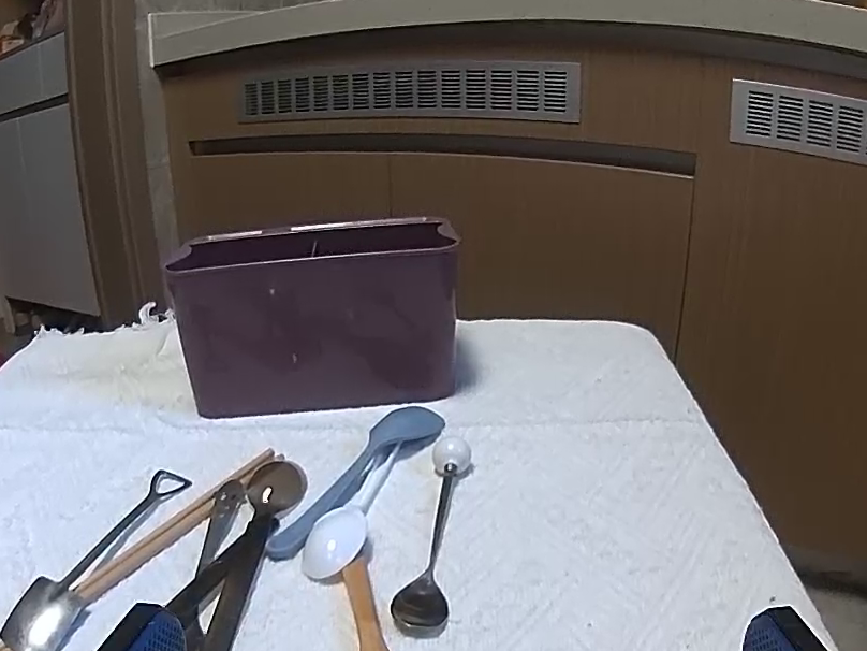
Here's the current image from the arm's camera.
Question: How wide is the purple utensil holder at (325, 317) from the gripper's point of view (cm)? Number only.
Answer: 17.9

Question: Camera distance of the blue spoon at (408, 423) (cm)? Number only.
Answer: 39.7

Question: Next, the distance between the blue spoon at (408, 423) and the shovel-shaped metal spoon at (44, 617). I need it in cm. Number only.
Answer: 23.4

